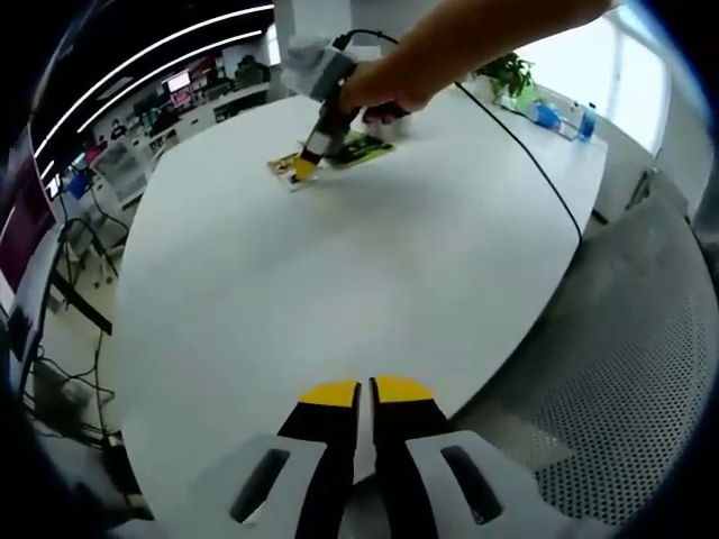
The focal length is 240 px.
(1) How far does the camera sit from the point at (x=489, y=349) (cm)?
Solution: ~15.9 centimetres
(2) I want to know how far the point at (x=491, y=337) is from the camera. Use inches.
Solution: ~6.5 inches
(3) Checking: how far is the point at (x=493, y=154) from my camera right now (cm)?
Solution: ~36.9 centimetres
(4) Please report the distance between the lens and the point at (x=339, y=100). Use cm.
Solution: ~20.1 centimetres
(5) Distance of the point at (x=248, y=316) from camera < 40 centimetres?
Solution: yes
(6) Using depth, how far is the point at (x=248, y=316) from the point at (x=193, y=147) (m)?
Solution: ~0.744 metres
